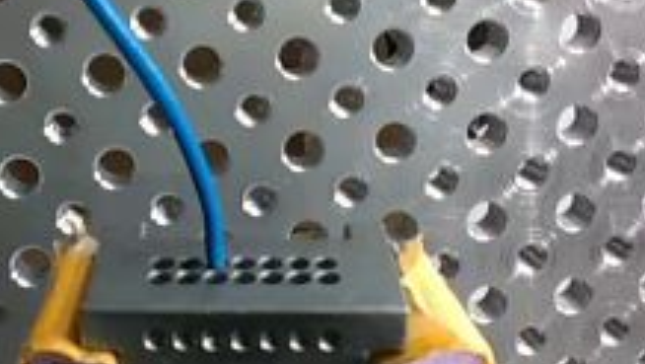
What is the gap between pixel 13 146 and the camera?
0.585 ft

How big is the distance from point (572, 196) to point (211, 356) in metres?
0.125

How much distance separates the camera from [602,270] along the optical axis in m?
0.214

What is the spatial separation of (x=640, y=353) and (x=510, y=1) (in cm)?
9.1

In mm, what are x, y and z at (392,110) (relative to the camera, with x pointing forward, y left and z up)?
(192, -15, 15)

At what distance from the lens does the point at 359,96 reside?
0.192 m

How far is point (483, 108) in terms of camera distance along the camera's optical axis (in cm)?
19.6

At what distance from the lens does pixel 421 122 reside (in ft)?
0.639

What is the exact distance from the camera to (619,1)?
19.6cm

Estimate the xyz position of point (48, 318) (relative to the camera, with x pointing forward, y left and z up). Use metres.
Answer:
(0.113, 0.035, -0.018)

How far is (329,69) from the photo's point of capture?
7.37 inches

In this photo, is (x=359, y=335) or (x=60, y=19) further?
(x=60, y=19)

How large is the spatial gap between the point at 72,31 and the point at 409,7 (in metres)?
0.070

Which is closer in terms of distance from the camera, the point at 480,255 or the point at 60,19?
the point at 60,19

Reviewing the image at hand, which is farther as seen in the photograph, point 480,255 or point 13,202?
point 480,255

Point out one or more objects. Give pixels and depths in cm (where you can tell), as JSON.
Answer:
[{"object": "dark connector", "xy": [247, 309], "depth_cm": 10.8}, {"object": "blue cable", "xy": [105, 16]}]

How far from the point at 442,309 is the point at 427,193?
0.080m

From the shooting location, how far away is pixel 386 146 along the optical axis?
20.2cm
